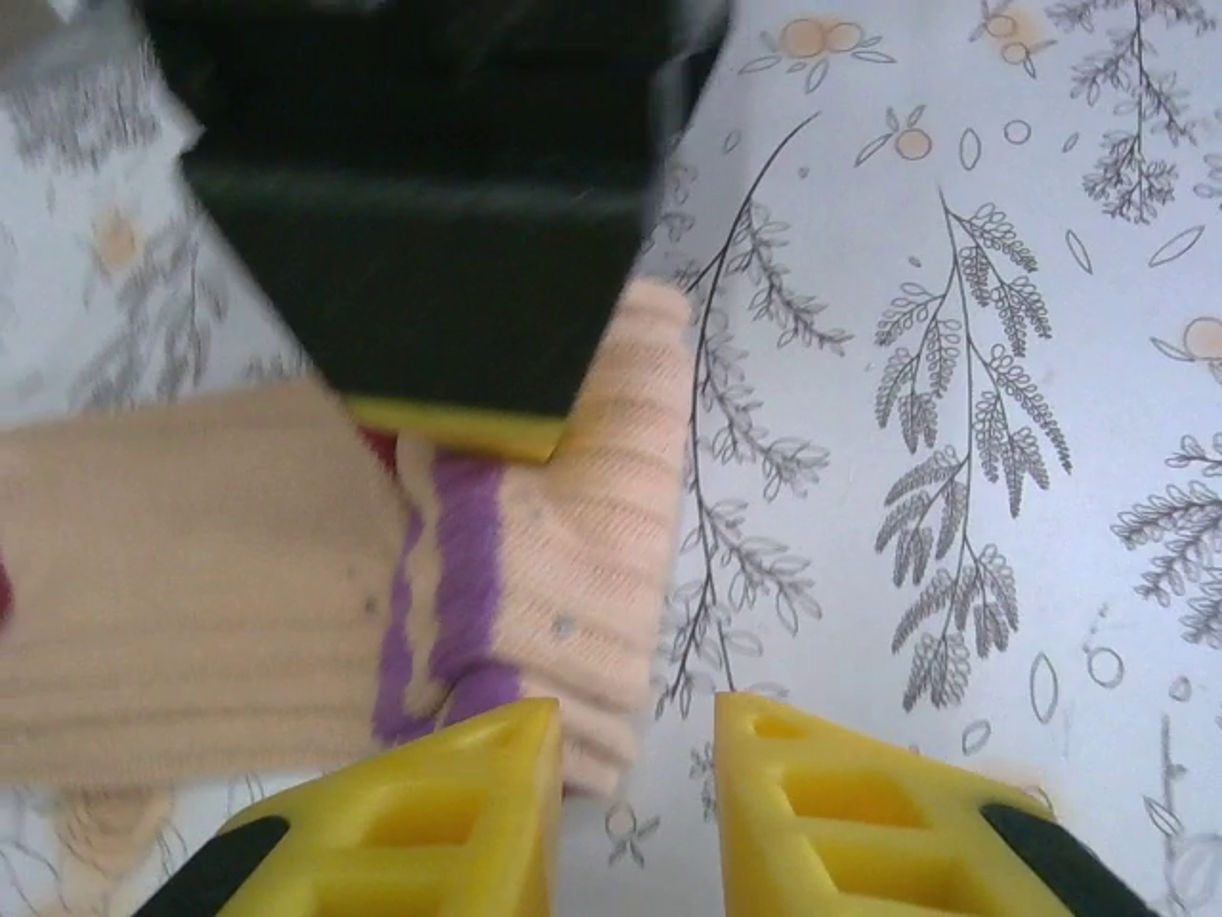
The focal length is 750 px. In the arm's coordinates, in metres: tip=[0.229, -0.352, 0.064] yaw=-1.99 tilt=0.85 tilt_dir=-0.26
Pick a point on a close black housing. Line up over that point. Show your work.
Close black housing: at (440, 211)
Going straight down, the gripper lands at: (676, 739)
Offset right in the image ≈ -0.015 m
Offset up in the image ≈ 0.056 m
Image right, in the arm's axes = (cos(yaw), sin(yaw)) = (cos(-1.99), sin(-1.99)) = (-0.407, -0.913)
Image up, in the arm's axes = (-sin(yaw), cos(yaw)) = (0.913, -0.407)
Move = offset right × image right + offset up × image up = -0.015 × (-0.407, -0.913) + 0.056 × (0.913, -0.407) = (0.057, -0.009) m
Goal = tip + move = (0.229, -0.352) + (0.057, -0.009) = (0.286, -0.361) m
Length of the move = √(0.057² + (-0.009)²) = 0.058 m
Lined up to begin with (within 0.02 m)? 0.058 ≥ 0.02, so no
